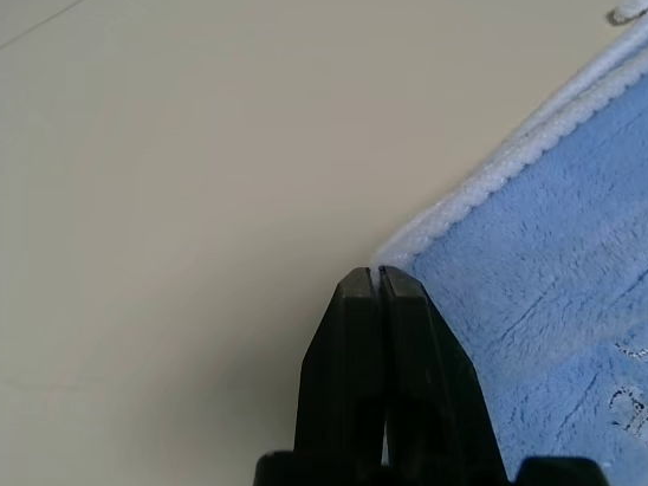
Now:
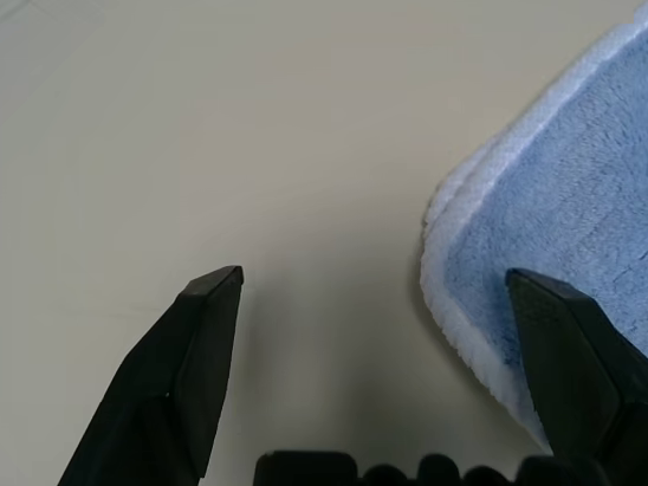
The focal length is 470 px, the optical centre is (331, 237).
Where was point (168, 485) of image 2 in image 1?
on the gripper
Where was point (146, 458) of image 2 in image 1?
on the gripper
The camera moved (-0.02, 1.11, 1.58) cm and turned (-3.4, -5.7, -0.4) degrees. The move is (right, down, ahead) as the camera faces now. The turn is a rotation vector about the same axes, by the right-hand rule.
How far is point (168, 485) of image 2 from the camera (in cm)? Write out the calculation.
Same point in image 1: it moves with the camera, so can't triangulate
Depth ≈ 8.1 cm
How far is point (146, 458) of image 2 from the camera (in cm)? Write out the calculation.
Same point in image 1: it moves with the camera, so can't triangulate
Depth ≈ 7.4 cm
